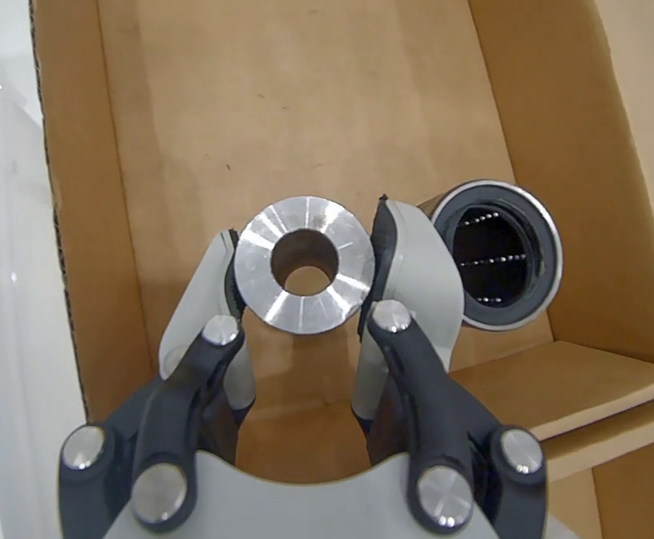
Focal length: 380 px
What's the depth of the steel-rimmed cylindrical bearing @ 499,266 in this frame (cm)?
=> 14.0 centimeters
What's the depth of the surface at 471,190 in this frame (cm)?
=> 13.1 centimeters
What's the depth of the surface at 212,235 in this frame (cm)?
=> 18.1 centimeters
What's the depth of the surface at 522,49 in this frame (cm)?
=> 18.1 centimeters
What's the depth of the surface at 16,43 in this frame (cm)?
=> 16.9 centimeters
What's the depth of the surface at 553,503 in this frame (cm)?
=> 21.0 centimeters
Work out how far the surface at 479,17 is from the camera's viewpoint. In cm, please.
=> 20.0 centimeters
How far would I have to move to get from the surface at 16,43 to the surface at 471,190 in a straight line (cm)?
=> 22.6 centimeters
